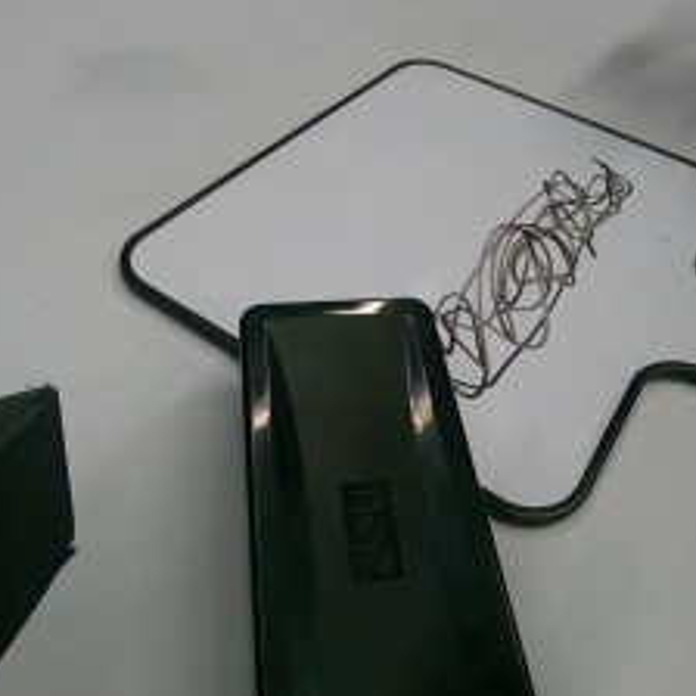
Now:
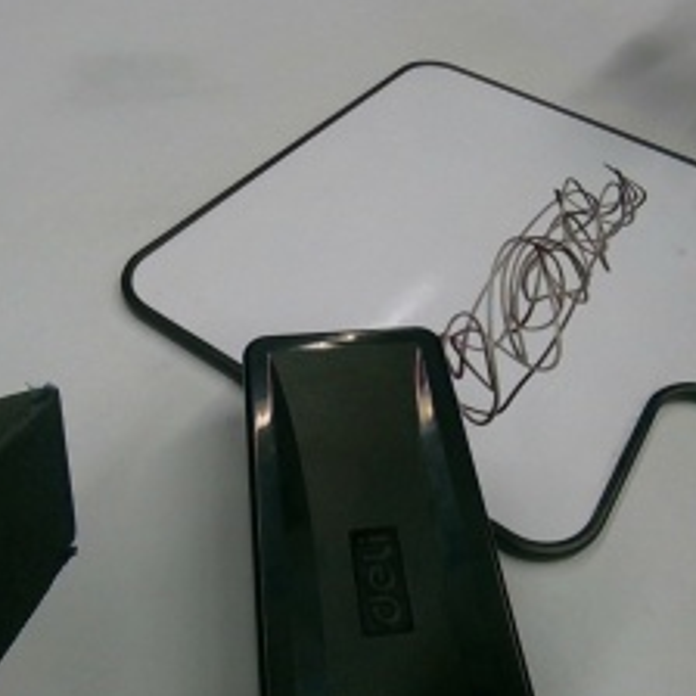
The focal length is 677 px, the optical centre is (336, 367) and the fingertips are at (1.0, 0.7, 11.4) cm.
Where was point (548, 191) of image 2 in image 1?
[537, 182]
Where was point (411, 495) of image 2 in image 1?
[403, 455]
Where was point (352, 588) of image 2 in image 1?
[344, 537]
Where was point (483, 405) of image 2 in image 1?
[472, 380]
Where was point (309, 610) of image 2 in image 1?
[301, 558]
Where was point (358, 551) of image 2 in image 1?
[350, 503]
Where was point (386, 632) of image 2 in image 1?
[377, 578]
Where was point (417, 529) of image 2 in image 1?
[408, 486]
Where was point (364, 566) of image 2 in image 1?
[356, 516]
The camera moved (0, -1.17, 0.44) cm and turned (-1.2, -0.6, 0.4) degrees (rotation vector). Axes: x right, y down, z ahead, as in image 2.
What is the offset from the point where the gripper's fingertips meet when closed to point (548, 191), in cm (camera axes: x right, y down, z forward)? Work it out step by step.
In image 1: (537, 182)
Lens distortion: small
With the camera's turn undone = (537, 182) rotated by (1.2, 0.6, -0.4) degrees = (545, 165)
Disparity in y = 165 - 191 = -26 px
Pixels from centre = 165 - 367 = -202 px
Depth = (focal length * move down - pixels from centre * move ahead) / disparity = (677 * (-1.17) - (-202) * 0.44) / (-26) = (-792.09 - (-88.88)) / (-26) = -703.21 / (-26) = 27.0 cm
Right of the camera = (x - centre x) * depth / focal length = (548 - 336) * 27.0 / 677 = 8.5 cm
Down from the camera = (y - centre y) * depth / focal length = (191 - 367) * 27.0 / 677 = -7.0 cm
Offset = (right, down, depth) - fingertips = (8.5, -7.0, 27.0) - (1.0, 0.7, 11.4) = (7.5, -7.7, 15.6) cm
Would closing now pinch that exact spot? no
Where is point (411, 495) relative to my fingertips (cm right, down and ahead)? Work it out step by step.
In image 1: (403, 455)
Lens distortion: small
With the camera's turn undone = (403, 455) rotated by (1.2, 0.6, -0.4) degrees = (411, 440)
Disparity in y = 440 - 495 = -55 px
Pixels from centre = 440 - 367 = 73 px
Depth = (focal length * move down - pixels from centre * move ahead) / disparity = (677 * (-1.17) - 73 * 0.44) / (-55) = (-792.09 - 32.12) / (-55) = -824.21 / (-55) = 15.0 cm
Right of the camera = (x - centre x) * depth / focal length = (411 - 336) * 15.0 / 677 = 1.7 cm
Down from the camera = (y - centre y) * depth / focal length = (495 - 367) * 15.0 / 677 = 2.8 cm
Offset = (right, down, depth) - fingertips = (1.7, 2.8, 15.0) - (1.0, 0.7, 11.4) = (0.7, 2.1, 3.6) cm
Would closing now pinch that exact spot? no
